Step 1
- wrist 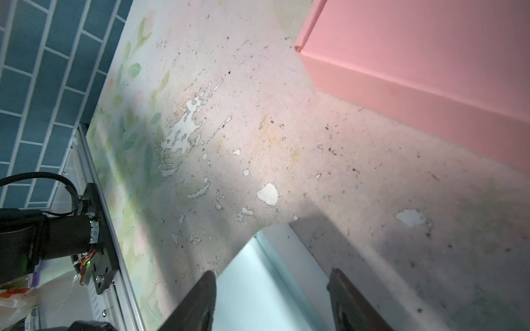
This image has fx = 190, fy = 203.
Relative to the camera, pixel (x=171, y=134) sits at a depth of 0.256 metres.
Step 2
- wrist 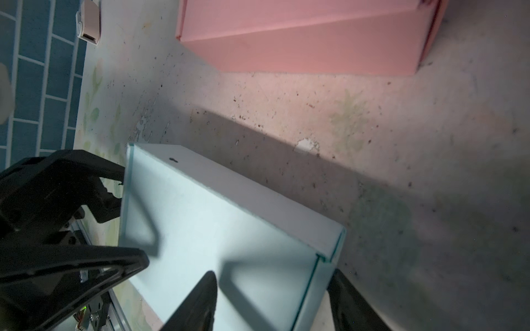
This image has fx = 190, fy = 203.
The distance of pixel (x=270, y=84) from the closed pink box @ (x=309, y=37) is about 0.056 metres.
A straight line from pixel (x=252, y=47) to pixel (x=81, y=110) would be 0.521 metres long.
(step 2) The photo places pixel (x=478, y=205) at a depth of 0.082 metres.
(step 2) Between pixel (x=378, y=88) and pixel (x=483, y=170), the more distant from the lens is pixel (x=378, y=88).
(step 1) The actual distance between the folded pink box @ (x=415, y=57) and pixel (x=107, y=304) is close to 0.463 metres.
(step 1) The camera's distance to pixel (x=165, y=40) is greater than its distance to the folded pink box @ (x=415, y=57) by 0.206 metres.
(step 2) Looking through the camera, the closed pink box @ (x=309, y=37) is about 0.090 metres away.
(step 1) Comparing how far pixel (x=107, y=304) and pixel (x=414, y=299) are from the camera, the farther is pixel (x=107, y=304).
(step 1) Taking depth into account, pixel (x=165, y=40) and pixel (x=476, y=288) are 0.413 metres apart.
